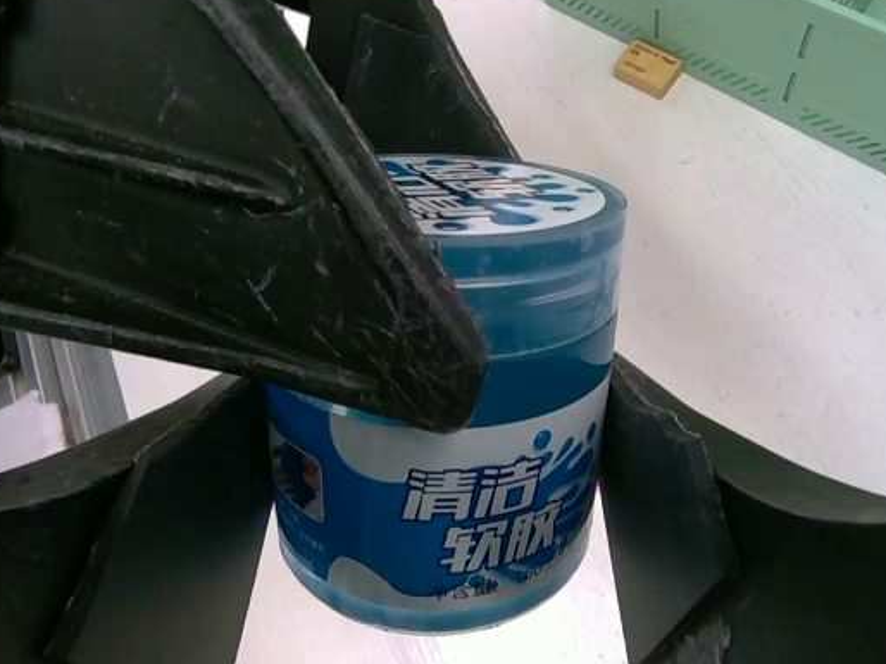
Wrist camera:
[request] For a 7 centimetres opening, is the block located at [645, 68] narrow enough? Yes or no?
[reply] Yes
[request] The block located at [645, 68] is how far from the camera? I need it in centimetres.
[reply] About 38.1 centimetres
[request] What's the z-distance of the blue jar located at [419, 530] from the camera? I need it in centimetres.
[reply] About 10.4 centimetres
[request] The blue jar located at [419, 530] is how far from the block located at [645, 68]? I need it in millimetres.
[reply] About 338 millimetres
